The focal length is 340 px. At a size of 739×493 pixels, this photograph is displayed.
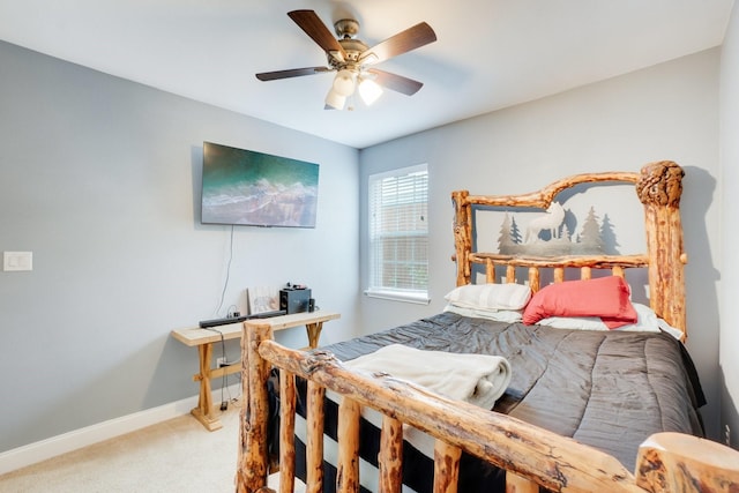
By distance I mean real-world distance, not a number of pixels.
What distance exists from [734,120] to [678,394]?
1.39 metres

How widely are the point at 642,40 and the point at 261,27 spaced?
220cm

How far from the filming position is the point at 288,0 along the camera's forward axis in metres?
1.69

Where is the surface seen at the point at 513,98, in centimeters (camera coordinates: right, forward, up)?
(116, 278, 119)

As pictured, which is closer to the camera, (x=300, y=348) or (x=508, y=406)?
(x=508, y=406)

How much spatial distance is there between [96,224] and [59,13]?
1.24 m

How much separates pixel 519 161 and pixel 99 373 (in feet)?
11.6

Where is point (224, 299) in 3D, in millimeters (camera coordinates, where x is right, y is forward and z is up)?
(-1267, 3012, -464)

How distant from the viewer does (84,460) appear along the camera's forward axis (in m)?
2.13

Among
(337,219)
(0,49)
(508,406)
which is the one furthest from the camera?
(337,219)

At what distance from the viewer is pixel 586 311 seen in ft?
6.91

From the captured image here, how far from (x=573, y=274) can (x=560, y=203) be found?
0.55 m

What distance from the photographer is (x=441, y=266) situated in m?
3.42

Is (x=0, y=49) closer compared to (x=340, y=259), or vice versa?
(x=0, y=49)

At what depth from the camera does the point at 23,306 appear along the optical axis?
212cm

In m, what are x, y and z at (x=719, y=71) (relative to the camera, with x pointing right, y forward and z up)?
(2.11, 2.08, 1.06)

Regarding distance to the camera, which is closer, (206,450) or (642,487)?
(642,487)

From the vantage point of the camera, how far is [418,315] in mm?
3586

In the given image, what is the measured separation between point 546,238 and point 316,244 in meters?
2.21

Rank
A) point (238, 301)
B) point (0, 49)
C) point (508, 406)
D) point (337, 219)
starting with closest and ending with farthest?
1. point (508, 406)
2. point (0, 49)
3. point (238, 301)
4. point (337, 219)

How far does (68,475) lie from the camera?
1985mm

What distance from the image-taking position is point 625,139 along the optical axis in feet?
7.89

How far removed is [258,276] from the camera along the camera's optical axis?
3.23 m
